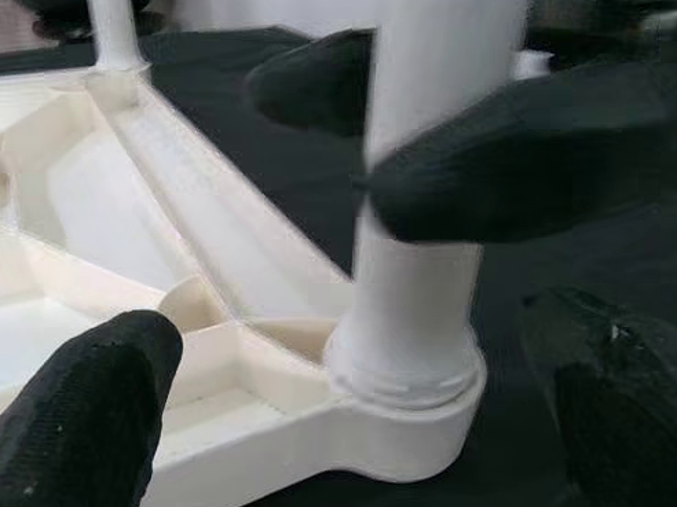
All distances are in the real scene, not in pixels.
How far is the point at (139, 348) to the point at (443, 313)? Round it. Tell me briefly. Looks like 10 cm.
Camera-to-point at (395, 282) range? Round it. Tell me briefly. Roughly 15 cm.
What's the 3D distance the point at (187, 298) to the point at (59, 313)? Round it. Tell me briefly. Best guess: 7 cm.
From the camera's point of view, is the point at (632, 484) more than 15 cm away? no
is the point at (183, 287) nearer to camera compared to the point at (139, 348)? no
